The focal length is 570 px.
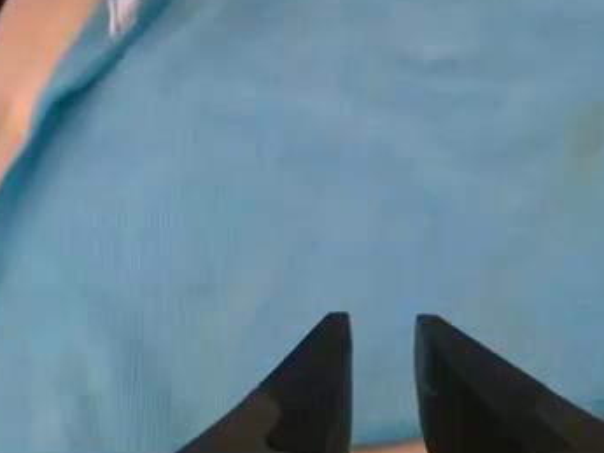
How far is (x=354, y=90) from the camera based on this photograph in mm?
241

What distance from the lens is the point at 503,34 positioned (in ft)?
0.76

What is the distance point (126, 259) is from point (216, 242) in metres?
0.04

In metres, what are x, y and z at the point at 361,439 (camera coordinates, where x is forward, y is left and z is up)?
(0.158, -0.017, -0.061)

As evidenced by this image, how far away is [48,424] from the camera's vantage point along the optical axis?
0.20 metres

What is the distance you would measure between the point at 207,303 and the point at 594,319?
0.413 feet

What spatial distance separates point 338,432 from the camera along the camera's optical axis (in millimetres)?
74

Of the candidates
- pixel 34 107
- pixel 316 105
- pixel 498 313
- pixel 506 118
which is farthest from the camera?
pixel 34 107

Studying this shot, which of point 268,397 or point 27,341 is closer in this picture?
point 268,397

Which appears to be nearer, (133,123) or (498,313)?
(498,313)

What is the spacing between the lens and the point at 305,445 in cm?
5.9

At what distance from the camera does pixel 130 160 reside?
10.22 inches

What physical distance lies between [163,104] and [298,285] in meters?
0.13

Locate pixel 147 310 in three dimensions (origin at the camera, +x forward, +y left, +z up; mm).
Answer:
(209, 56, -31)

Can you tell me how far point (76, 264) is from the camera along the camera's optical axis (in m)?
0.23

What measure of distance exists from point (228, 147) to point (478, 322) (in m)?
0.13

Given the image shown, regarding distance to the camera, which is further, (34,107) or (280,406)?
(34,107)

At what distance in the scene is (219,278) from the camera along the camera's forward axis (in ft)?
0.68

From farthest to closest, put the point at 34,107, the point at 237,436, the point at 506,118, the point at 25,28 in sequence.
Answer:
1. the point at 25,28
2. the point at 34,107
3. the point at 506,118
4. the point at 237,436

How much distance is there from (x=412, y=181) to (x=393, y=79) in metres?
0.06

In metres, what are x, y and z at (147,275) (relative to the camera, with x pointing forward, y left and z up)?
(0.218, 0.058, -0.019)

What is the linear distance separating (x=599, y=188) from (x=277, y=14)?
7.15 inches

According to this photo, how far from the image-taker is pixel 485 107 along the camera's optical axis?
8.39 inches
